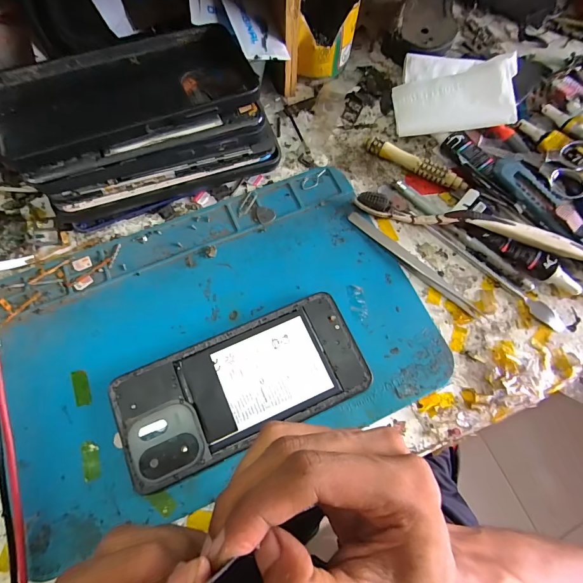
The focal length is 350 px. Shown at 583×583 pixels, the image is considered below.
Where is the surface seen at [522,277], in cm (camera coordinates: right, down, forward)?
(17.3, -1.0, 26.5)

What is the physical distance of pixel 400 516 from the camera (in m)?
0.12

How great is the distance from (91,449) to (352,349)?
18.0 cm

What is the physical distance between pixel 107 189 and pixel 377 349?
21.6cm

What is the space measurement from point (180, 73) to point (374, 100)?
0.18m

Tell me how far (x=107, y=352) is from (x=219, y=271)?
0.312 feet

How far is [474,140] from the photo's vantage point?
314 mm

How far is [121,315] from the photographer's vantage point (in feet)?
0.83

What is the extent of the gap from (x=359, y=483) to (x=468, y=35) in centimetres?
44.2

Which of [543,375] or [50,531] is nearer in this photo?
[50,531]

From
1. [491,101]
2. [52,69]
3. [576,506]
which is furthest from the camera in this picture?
[576,506]

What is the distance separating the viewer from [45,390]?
0.771 feet

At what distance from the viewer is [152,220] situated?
283 mm

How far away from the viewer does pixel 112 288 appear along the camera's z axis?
0.26 meters

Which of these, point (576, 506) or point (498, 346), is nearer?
point (498, 346)

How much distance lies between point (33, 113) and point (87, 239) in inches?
3.50

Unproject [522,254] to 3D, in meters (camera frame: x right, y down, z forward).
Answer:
(0.175, -0.028, 0.267)

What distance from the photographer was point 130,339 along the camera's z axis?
248 millimetres

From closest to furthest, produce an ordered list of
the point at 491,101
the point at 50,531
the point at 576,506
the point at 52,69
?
the point at 50,531
the point at 52,69
the point at 491,101
the point at 576,506

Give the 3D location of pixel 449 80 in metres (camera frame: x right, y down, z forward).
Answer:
(0.134, -0.179, 0.300)

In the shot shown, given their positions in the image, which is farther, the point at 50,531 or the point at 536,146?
the point at 536,146

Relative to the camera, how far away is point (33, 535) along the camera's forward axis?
208 mm

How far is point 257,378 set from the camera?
235 mm
